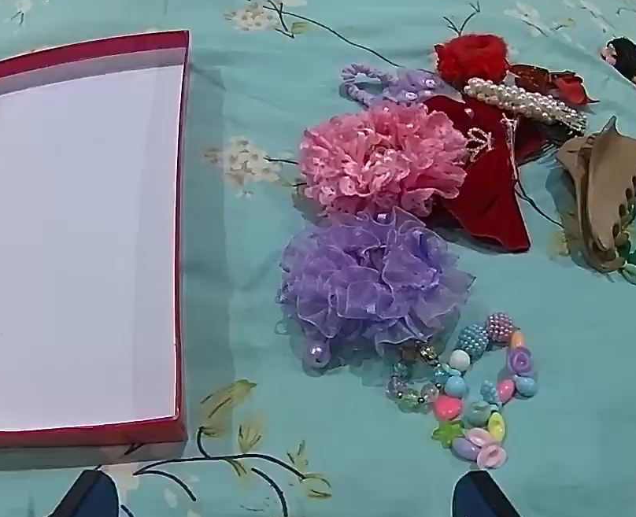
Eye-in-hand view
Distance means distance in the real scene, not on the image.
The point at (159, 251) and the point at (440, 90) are 0.22 m apart.
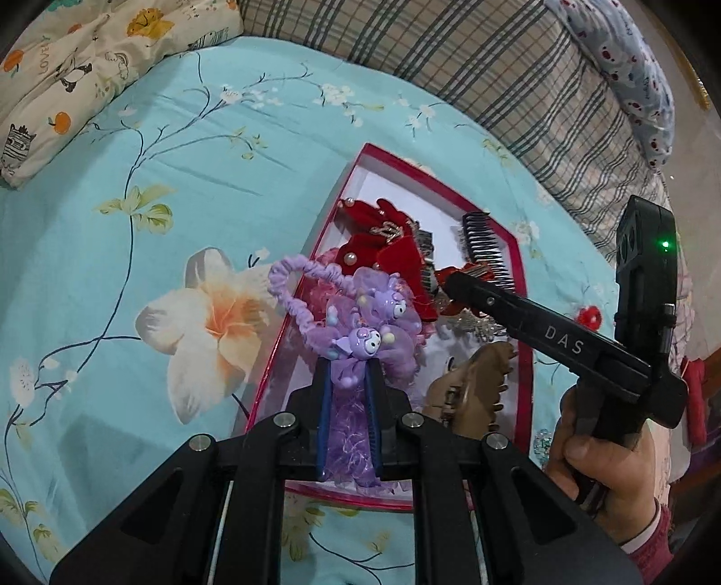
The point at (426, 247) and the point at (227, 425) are 0.20 m apart.
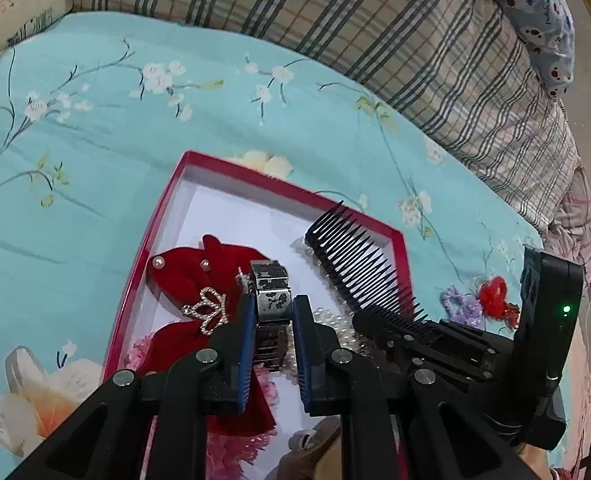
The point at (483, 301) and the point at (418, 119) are 0.29 m apart.
